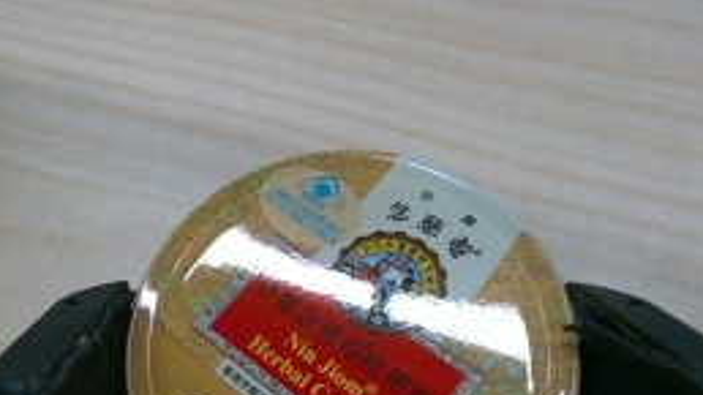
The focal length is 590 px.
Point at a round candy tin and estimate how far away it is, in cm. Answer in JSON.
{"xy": [352, 344], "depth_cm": 7.7}
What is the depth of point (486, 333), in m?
0.077
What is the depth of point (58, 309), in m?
0.083
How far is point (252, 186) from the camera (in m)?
0.088
